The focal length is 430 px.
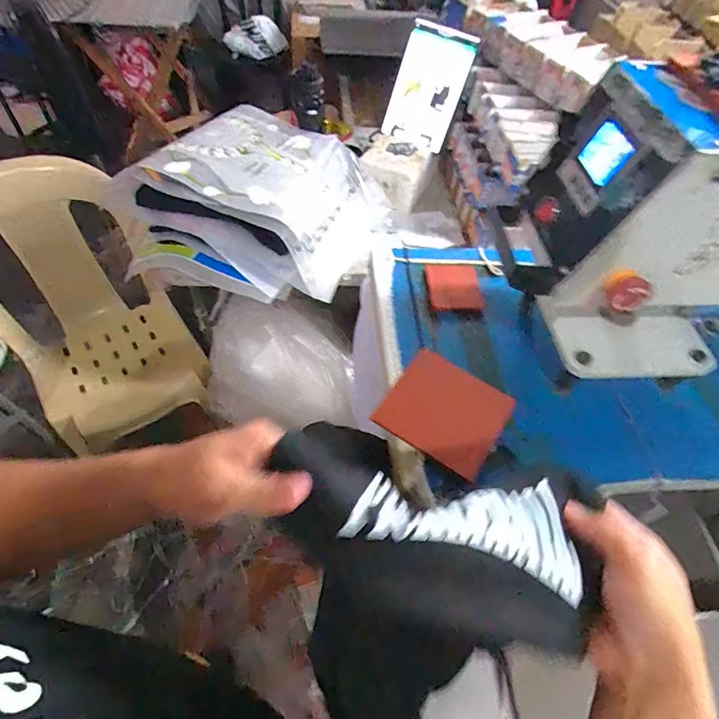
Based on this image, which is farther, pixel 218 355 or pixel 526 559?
pixel 218 355

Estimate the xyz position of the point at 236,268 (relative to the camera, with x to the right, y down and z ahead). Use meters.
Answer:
(-0.248, -0.182, 0.867)

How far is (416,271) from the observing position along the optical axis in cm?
68.1

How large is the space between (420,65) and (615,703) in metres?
1.140

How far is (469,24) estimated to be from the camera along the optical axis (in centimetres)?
101.4

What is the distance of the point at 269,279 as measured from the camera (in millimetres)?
876

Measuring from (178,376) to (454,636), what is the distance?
0.983m

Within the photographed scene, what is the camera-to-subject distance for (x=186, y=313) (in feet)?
3.790

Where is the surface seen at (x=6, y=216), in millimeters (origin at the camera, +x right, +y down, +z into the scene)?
(-855, -346, 1044)

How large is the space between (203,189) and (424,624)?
0.751 metres

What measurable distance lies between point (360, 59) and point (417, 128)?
92.5cm

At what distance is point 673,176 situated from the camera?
32.2 centimetres

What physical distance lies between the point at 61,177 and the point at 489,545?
118.1 cm

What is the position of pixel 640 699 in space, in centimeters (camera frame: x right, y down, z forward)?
(16.4, 19.9, 25.2)

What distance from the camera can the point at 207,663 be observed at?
0.445 meters

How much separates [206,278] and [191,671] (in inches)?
27.07

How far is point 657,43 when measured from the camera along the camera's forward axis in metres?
1.022

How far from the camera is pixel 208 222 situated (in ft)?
2.823

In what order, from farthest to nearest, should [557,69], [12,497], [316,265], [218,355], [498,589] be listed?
[218,355]
[557,69]
[316,265]
[498,589]
[12,497]

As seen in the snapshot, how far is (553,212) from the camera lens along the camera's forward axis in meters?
0.426

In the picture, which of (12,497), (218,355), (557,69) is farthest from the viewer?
(218,355)
